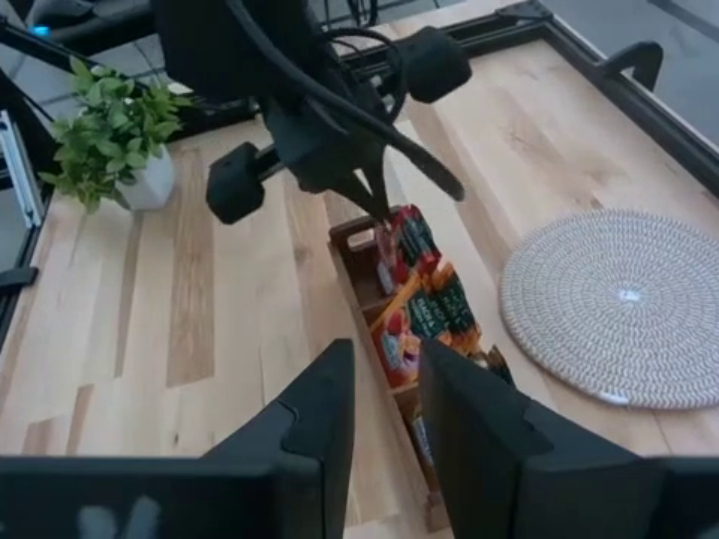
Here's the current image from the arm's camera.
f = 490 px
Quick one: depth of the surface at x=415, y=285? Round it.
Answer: About 15 in from the camera.
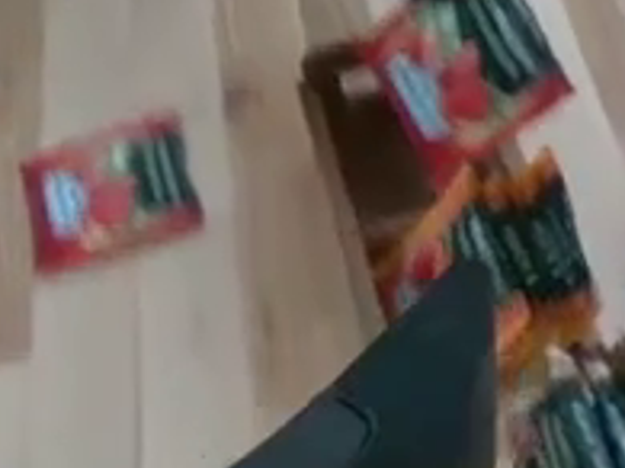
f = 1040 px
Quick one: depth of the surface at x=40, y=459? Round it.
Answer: About 17 in from the camera.
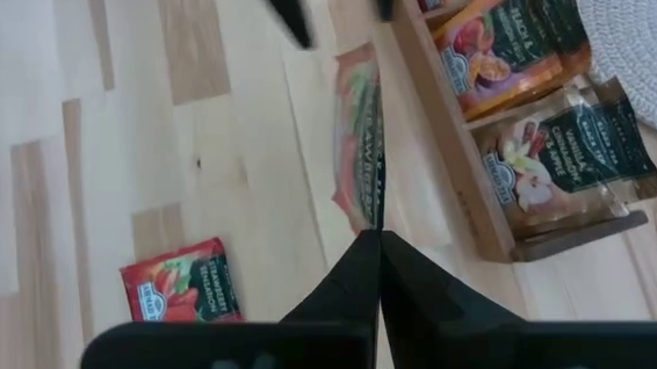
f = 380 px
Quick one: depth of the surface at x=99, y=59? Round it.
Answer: About 12 in from the camera.
